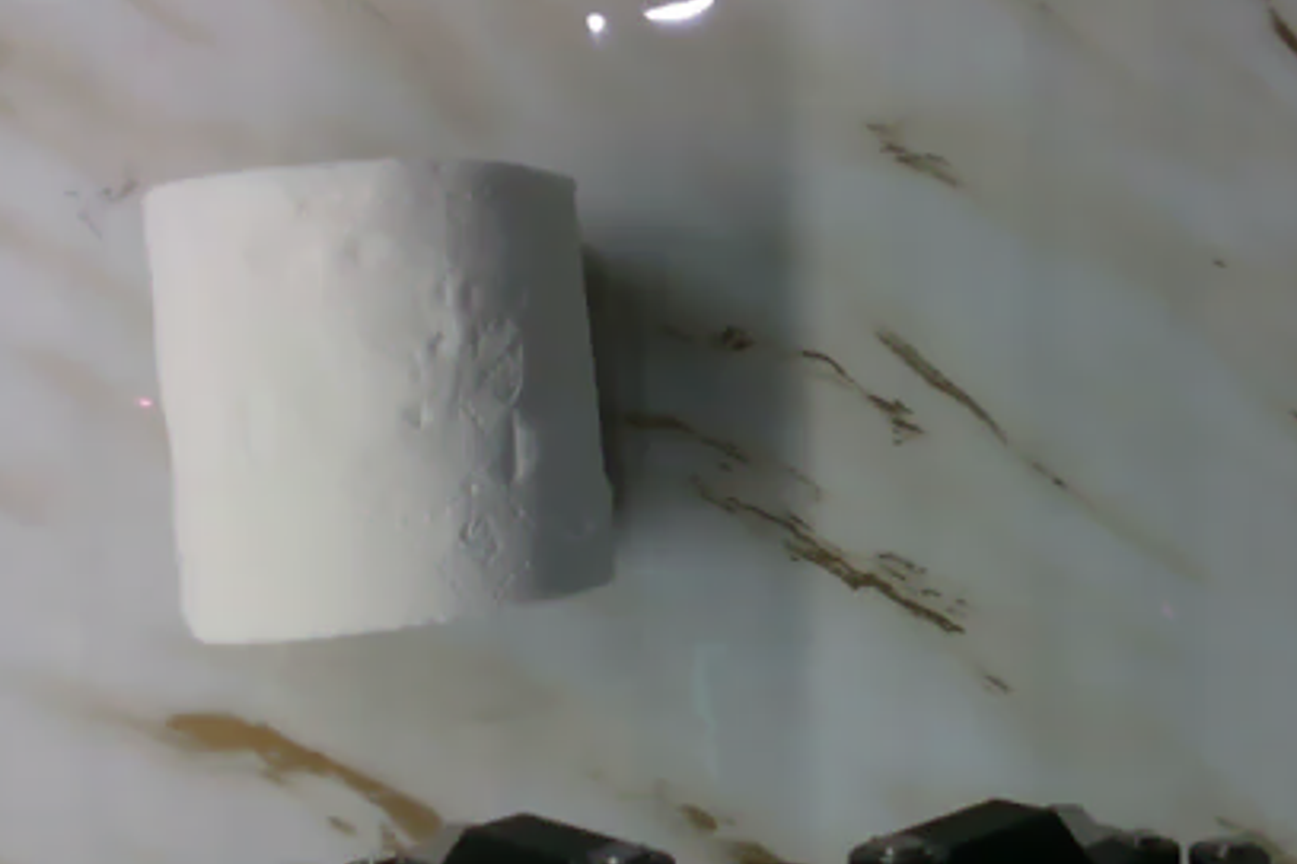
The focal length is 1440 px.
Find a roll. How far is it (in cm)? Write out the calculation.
Position in the image: (371, 285)
Edges: (354, 163), (404, 626)
Size in the image = sqrt((404 - 354)^2 + (626 - 163)^2) = 466 px
Actual size ≈ 10.4 cm
Distance from the camera = focal length * actual size / size in the image = 1440 * 10.4 / 466 = 32.1 cm
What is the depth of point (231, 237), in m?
0.324
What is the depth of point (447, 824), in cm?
42.2
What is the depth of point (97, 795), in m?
0.421
